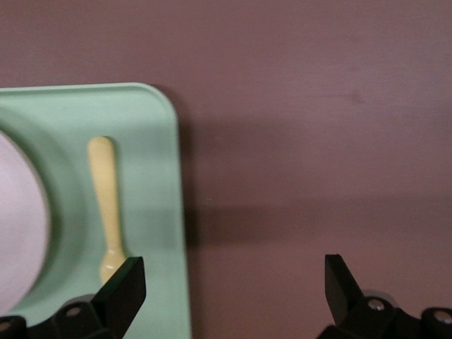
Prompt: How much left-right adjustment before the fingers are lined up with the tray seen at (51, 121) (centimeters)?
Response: Close to 16.6cm left.

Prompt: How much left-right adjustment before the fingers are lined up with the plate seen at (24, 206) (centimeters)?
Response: Close to 19.6cm left.

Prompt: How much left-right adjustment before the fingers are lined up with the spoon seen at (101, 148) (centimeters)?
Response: Close to 12.2cm left.

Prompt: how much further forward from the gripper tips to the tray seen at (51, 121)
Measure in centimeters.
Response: About 11.2cm.

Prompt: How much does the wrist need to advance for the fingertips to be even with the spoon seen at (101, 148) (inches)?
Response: 4.2in.

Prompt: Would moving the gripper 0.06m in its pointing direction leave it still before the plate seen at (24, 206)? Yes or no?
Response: Yes

